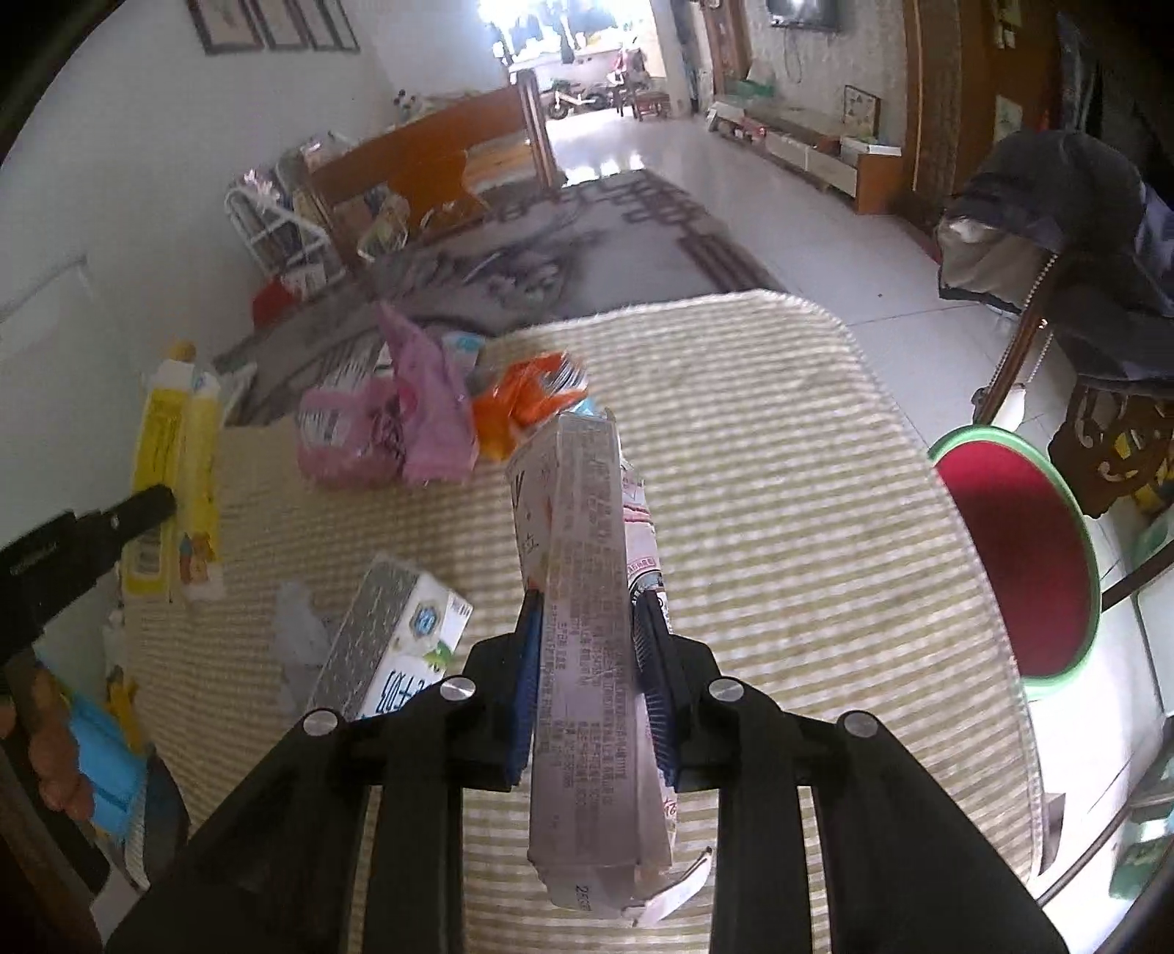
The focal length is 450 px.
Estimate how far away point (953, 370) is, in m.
1.133
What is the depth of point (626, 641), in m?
0.108
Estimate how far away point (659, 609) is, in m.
0.109
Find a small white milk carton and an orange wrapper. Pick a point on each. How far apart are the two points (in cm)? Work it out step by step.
Small white milk carton: at (396, 638), depth: about 18.8 cm
Orange wrapper: at (529, 396), depth: about 24.6 cm
Gap across the image: about 13.4 cm
Depth gap = 24.6 - 18.8 = 5.8 cm
Total distance = sqrt(gap across the image^2 + depth gap^2) = sqrt(13.4^2 + 5.8^2) = 14.6 cm
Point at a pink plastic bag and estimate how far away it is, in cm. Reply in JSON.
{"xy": [396, 425], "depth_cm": 27.7}
